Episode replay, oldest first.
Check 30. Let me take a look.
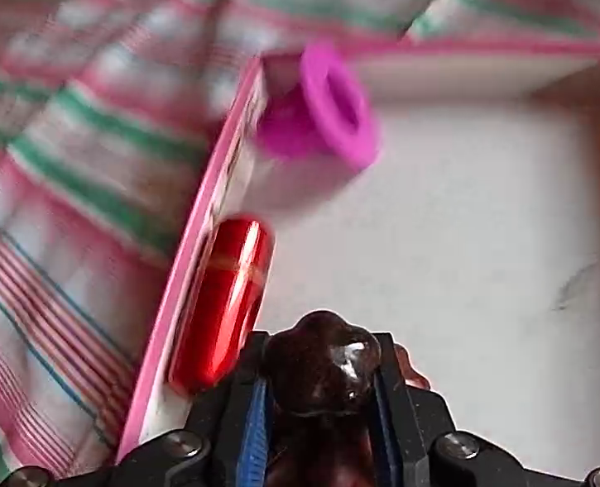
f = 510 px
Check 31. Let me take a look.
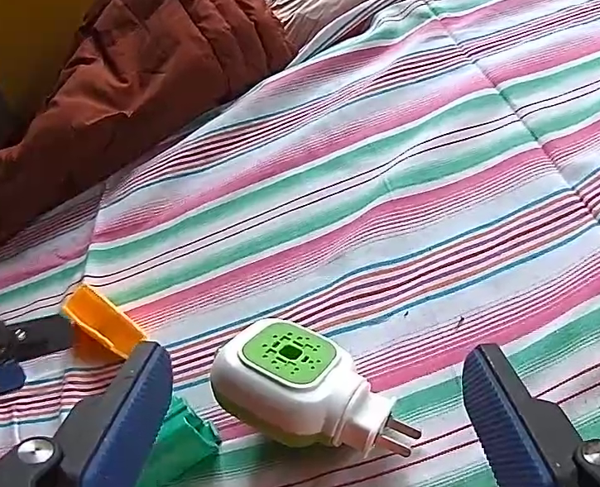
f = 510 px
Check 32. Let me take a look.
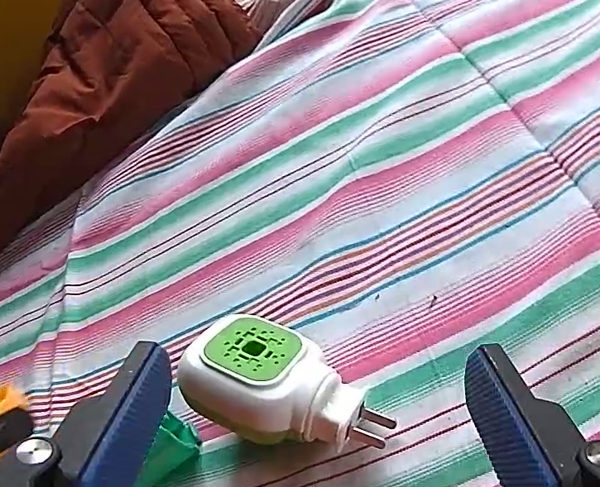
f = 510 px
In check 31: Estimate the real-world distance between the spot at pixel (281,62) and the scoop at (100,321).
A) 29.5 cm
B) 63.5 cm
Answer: A) 29.5 cm
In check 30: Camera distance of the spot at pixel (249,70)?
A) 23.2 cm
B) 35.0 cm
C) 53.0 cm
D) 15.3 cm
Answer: A) 23.2 cm
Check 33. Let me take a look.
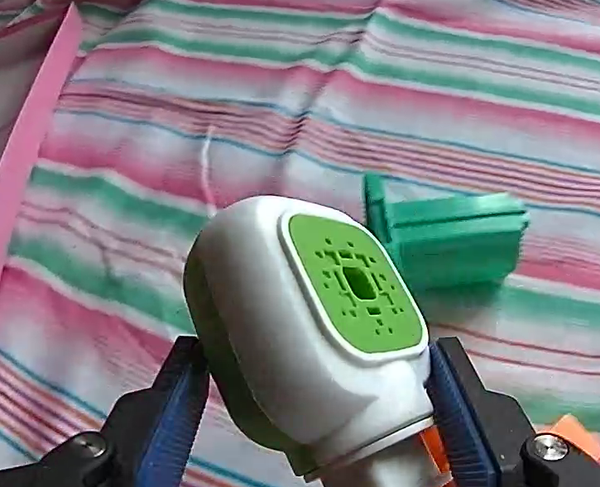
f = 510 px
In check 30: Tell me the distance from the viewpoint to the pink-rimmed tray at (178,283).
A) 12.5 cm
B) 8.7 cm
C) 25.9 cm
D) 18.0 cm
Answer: D) 18.0 cm
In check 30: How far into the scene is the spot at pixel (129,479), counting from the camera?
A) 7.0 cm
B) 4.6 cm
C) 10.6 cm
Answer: A) 7.0 cm
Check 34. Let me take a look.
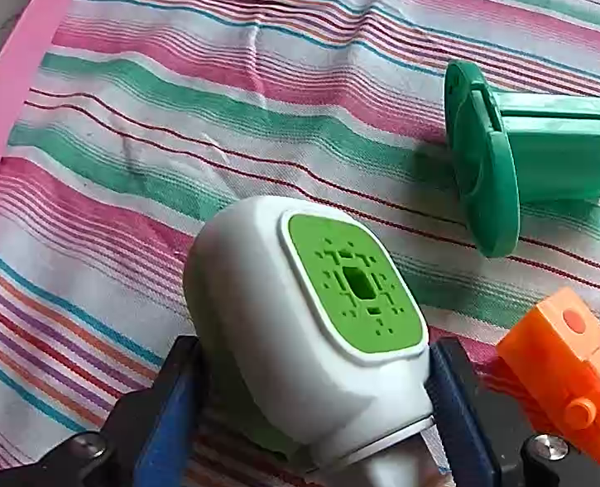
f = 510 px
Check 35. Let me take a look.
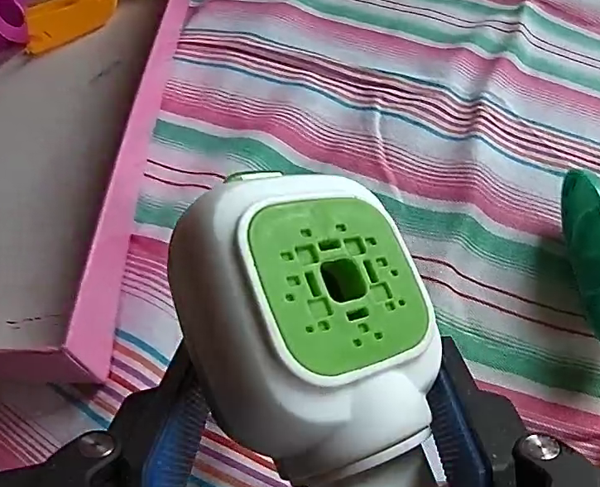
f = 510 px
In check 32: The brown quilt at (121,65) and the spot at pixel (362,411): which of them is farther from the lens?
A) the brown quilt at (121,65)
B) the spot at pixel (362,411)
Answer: A) the brown quilt at (121,65)
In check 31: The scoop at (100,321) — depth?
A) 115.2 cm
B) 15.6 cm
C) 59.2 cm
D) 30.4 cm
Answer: D) 30.4 cm
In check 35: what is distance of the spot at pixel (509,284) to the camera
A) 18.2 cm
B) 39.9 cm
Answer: A) 18.2 cm
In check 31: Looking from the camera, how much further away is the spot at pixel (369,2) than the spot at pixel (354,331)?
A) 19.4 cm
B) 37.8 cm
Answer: A) 19.4 cm
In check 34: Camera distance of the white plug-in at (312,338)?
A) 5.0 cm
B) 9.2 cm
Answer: B) 9.2 cm
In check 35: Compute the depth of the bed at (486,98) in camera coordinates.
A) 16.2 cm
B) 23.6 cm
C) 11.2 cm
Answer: B) 23.6 cm
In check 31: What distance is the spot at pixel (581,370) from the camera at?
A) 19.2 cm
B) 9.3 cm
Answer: A) 19.2 cm
